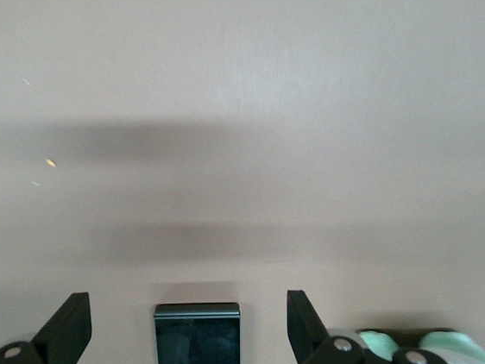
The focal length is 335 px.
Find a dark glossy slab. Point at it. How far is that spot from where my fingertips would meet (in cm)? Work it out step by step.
Where the fingertips would meet: pixel (188, 297), depth ≈ 16.4 cm
Dark glossy slab: pixel (198, 341), depth ≈ 27.6 cm
Forward = object depth - fingertip depth = 27.6 - 16.4 = 11.2 cm
Right of the fingertips ≈ 0.0 cm
Down from the fingertips ≈ 7.8 cm
Straight-line distance = √(forward² + right² + down²) = √(11.2² + 0.0² + 7.8²) = 13.6 cm
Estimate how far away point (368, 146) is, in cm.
25.2
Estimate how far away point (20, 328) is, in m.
0.29
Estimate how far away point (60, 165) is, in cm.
25.8
